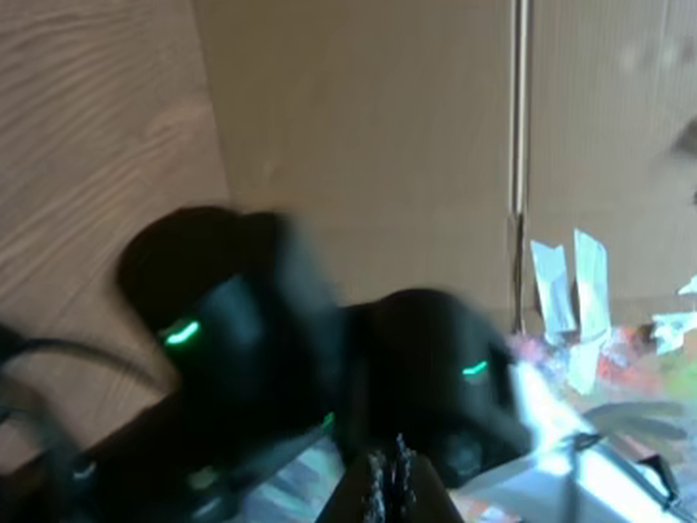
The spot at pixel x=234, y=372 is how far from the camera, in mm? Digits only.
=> 237
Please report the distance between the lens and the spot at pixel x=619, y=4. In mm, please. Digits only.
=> 764
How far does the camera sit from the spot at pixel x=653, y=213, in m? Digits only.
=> 0.893
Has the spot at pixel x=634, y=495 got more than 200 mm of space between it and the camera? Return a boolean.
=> True
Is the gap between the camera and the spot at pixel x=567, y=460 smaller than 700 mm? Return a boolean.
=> True
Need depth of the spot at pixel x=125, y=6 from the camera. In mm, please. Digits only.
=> 611
